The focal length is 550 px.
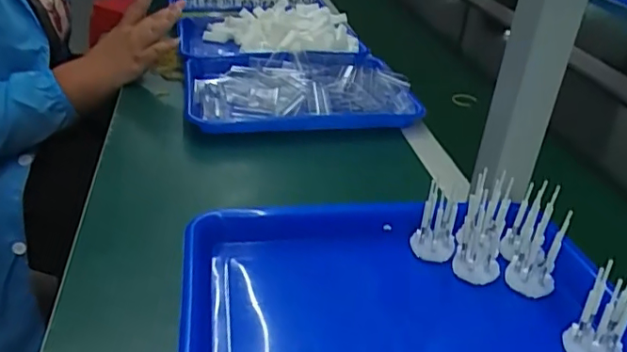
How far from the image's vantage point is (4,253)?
0.88m

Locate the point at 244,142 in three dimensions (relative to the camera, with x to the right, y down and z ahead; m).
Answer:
(-0.095, -0.046, 0.754)

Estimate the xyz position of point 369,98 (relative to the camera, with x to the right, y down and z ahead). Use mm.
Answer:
(83, -116, 821)

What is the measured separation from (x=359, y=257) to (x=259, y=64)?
0.50m

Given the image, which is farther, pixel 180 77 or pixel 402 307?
pixel 180 77

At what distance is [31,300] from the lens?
0.94m

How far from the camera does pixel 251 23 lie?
3.769ft

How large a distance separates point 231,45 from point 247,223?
65.1cm

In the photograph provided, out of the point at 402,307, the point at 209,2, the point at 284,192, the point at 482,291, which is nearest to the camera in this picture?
the point at 482,291

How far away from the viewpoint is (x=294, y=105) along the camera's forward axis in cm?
82.1

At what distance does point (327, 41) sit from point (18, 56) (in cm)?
51.2

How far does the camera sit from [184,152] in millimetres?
728

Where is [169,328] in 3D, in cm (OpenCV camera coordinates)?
(-13.3, 14.2, 51.1)

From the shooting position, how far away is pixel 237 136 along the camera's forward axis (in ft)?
2.52

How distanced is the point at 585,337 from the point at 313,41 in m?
0.71

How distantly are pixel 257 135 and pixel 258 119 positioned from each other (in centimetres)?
2.5

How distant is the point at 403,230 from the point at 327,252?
0.07 m

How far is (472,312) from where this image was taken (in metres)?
0.49

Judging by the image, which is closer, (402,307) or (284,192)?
(402,307)

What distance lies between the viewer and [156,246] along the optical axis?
1.848ft

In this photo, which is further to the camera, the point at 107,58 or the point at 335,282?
the point at 107,58

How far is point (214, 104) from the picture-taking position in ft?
2.63

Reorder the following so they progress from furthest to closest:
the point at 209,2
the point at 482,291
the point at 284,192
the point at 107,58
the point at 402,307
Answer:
the point at 209,2, the point at 107,58, the point at 284,192, the point at 402,307, the point at 482,291
